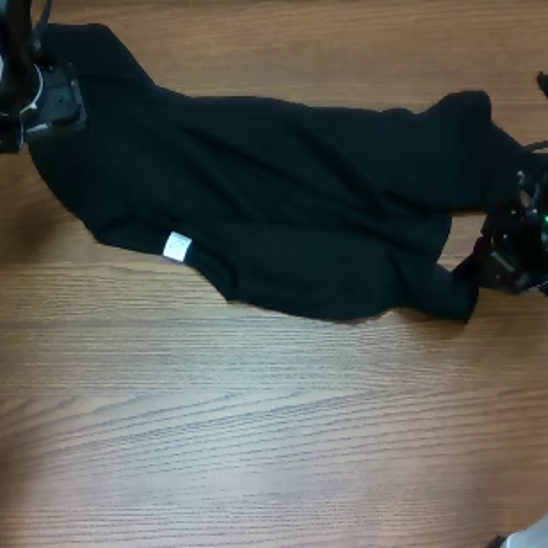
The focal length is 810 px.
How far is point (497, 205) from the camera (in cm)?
79.5
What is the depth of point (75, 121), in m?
0.756
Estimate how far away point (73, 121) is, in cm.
75.6
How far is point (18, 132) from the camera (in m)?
0.743
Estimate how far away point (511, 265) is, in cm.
77.5
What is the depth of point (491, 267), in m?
0.787
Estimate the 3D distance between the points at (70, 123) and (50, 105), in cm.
2.6
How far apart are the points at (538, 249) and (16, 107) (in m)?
0.493
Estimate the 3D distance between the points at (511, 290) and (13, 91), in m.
0.512
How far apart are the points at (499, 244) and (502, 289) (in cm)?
6.0
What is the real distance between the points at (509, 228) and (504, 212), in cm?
1.6
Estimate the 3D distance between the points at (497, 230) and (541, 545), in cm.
29.3
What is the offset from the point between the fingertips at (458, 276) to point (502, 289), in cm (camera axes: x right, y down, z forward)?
2.2, 1.3, -6.7
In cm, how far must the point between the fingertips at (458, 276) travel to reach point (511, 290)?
8.0
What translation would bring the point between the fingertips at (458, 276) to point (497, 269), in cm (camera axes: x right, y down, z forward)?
0.8, -0.6, -9.0
